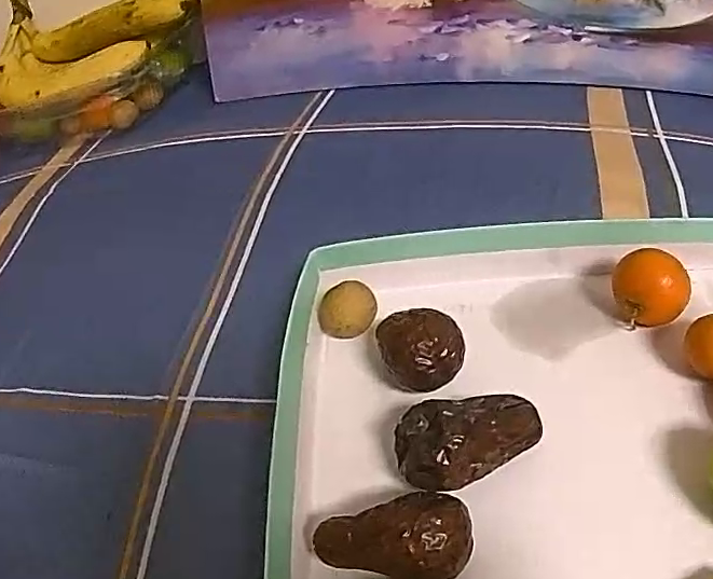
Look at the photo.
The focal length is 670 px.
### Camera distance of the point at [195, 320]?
343 mm

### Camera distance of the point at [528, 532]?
222 mm

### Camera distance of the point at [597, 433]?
246 mm

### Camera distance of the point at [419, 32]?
471 mm

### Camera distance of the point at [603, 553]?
209 mm

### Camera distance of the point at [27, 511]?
278 mm

